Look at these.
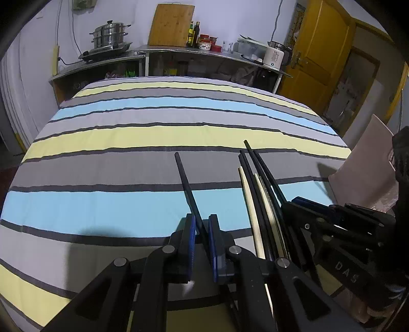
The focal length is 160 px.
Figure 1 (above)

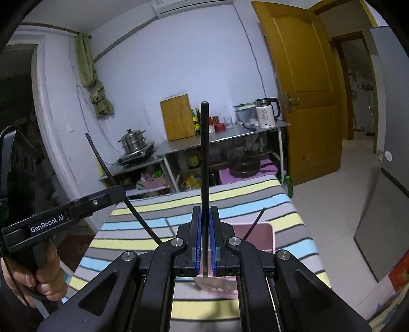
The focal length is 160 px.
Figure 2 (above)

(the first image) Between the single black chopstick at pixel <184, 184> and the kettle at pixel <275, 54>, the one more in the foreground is the single black chopstick.
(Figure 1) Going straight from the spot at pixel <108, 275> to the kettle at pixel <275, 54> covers 52.8 inches.
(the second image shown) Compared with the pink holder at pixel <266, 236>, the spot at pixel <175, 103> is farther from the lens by 48.5 inches.
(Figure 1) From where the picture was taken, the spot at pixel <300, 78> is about 40.6 inches away.
